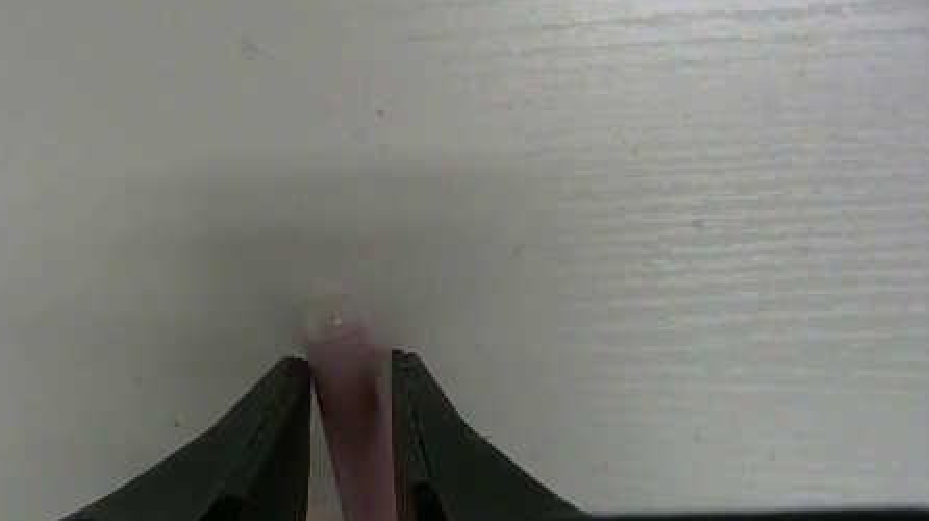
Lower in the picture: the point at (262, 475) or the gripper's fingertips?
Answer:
the point at (262, 475)
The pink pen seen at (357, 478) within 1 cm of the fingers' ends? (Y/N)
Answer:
N
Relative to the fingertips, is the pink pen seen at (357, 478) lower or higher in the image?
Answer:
lower
